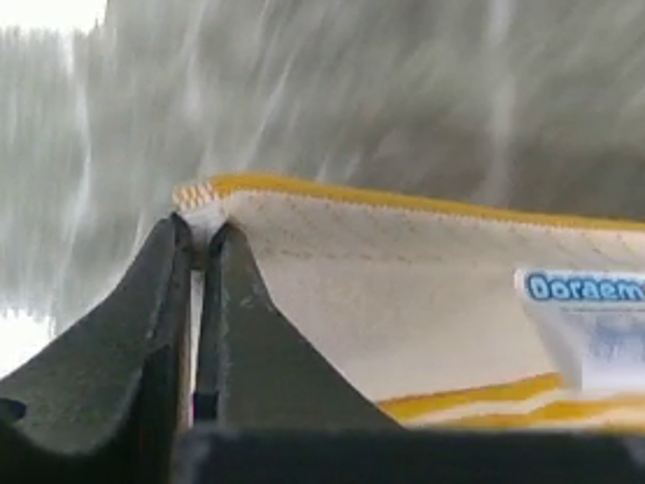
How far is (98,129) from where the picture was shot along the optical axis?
25.3cm

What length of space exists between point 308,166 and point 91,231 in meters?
0.065

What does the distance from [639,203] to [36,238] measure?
0.182m

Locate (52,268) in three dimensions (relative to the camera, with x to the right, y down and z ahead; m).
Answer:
(-0.078, 0.008, 0.261)

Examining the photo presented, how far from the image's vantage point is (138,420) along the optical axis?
2.93 inches

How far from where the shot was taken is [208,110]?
0.844 ft

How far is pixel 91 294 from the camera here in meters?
0.265

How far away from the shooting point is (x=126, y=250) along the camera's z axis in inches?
10.37

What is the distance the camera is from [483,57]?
0.268 m

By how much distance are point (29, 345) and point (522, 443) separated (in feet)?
0.818

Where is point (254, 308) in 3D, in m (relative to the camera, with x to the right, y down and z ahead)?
(-0.008, 0.008, 0.107)

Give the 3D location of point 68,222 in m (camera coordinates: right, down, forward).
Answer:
(-0.073, -0.006, 0.258)

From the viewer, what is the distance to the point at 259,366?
8.9cm

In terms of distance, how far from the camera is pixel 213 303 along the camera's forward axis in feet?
0.364

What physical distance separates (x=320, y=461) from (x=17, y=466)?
16 mm

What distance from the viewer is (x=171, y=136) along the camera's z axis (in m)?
0.257

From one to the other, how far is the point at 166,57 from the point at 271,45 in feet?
0.098

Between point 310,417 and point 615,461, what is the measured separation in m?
0.011
